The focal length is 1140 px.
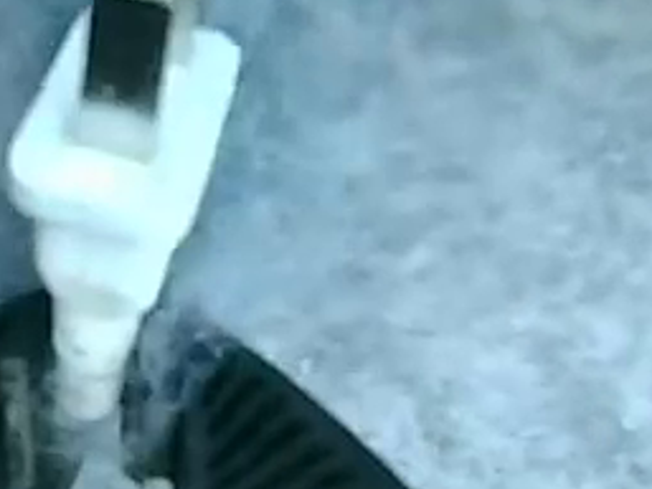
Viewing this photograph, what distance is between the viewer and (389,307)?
0.383 feet

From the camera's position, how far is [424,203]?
0.109 metres

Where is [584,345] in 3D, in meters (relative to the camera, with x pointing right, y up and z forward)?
(0.025, -0.010, 0.121)

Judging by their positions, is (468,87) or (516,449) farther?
(516,449)

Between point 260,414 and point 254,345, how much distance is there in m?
0.010

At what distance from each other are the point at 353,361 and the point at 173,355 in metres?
0.020

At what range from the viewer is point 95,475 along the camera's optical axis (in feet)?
0.412

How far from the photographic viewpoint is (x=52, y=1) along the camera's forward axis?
9.4 centimetres

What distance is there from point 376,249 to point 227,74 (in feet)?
0.085

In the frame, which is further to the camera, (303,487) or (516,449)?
(516,449)

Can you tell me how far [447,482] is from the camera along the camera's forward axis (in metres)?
0.133

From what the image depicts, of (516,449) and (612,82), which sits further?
(516,449)

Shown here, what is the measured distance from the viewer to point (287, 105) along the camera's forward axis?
0.333 feet

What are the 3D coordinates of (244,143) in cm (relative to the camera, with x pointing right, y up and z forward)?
(-0.7, 0.9, 10.4)

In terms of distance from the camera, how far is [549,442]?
5.10 inches

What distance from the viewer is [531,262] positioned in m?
0.114

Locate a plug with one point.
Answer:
[123,140]
